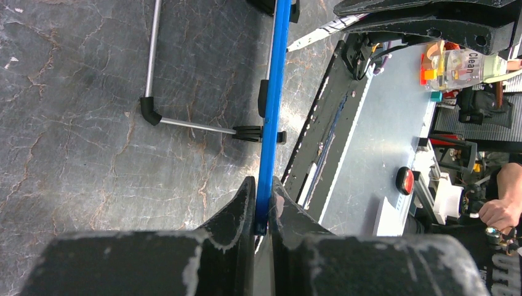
Find the depth of the white marker at (x=340, y=24). (in meters)
Answer: 0.23 m.
Which side would I find the white marker at (x=340, y=24) on relative to my fingers, left or right?
Answer: Right, no doubt.
